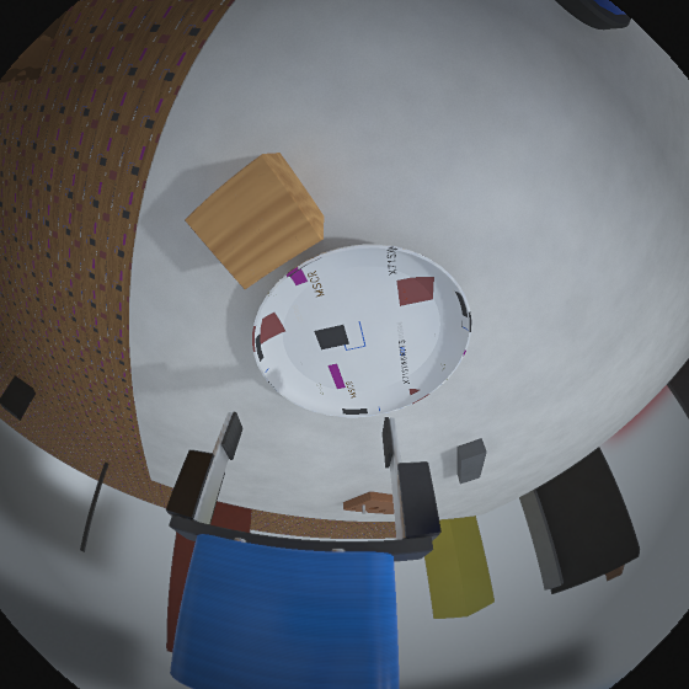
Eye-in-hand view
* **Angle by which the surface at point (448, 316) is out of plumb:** 64 degrees
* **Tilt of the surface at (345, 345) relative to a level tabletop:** 0 degrees
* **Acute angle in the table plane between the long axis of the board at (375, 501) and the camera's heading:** 48 degrees
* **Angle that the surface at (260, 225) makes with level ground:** 0 degrees
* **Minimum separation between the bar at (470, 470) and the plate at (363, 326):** 15.1 cm
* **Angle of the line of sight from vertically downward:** 41 degrees
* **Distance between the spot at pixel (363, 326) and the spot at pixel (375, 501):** 33.3 cm
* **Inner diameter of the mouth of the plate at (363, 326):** 13.1 cm
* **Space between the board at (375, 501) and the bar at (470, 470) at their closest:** 10.7 cm
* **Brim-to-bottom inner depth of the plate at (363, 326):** 1.3 cm
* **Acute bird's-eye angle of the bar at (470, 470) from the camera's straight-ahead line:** 16 degrees
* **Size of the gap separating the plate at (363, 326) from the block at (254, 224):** 1.0 cm
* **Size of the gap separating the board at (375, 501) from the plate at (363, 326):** 24.3 cm
